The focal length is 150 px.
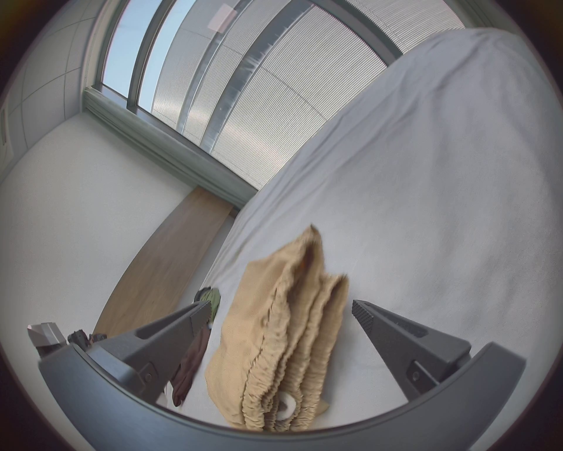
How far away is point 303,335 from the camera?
0.310 feet

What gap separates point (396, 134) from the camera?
0.610 ft

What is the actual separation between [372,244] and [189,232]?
46.67 inches

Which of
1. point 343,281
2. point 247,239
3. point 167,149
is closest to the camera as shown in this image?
point 343,281

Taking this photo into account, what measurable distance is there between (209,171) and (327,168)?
3.607 feet

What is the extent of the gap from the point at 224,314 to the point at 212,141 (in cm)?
126.6

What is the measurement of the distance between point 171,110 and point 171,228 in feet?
3.34

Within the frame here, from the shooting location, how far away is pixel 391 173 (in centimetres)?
16.3

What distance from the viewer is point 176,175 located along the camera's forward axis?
1.21 m

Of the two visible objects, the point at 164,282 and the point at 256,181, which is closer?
the point at 164,282

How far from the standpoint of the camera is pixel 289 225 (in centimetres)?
33.1

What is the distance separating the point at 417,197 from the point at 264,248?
33.0 centimetres

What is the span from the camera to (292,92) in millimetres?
768

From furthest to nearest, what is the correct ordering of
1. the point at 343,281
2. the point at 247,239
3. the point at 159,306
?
1. the point at 159,306
2. the point at 247,239
3. the point at 343,281

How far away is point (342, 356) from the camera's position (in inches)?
3.79

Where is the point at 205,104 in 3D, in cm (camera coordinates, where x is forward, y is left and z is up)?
(88.8, 57.2, 90.9)

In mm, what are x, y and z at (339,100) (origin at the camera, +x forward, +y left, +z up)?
(744, -363, 778)

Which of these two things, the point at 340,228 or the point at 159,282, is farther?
the point at 159,282

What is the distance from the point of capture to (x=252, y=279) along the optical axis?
270mm

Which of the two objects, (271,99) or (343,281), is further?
(271,99)

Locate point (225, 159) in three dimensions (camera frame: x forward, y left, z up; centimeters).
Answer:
(118.3, 47.2, 55.9)

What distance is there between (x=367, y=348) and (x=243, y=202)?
1.33 m

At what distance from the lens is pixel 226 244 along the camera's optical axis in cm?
94.2
